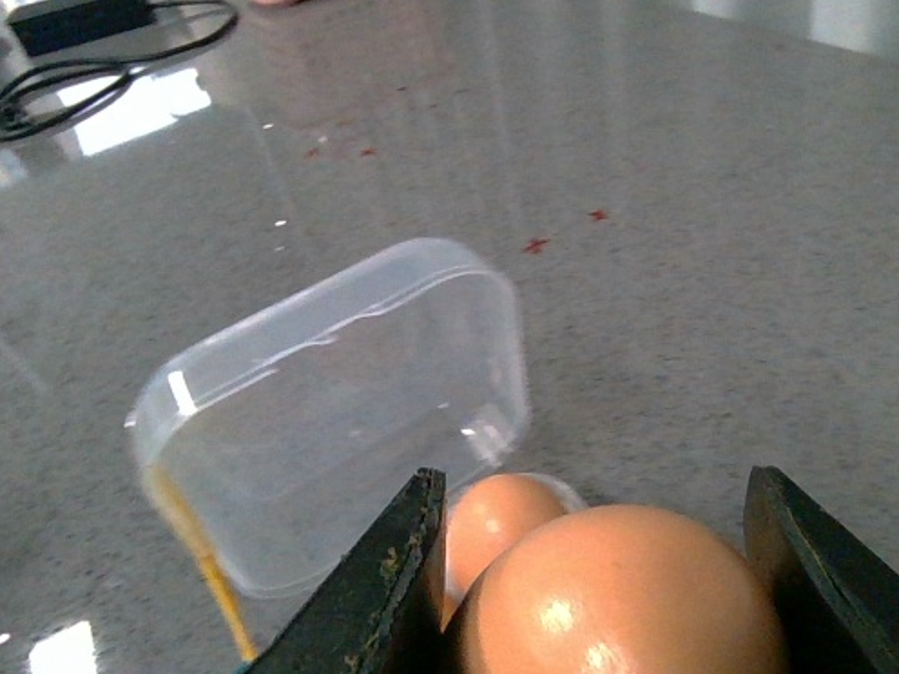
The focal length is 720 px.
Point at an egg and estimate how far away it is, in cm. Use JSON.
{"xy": [618, 635], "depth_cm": 7.2}
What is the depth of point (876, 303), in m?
0.337
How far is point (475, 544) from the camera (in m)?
0.212
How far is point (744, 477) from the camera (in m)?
0.277
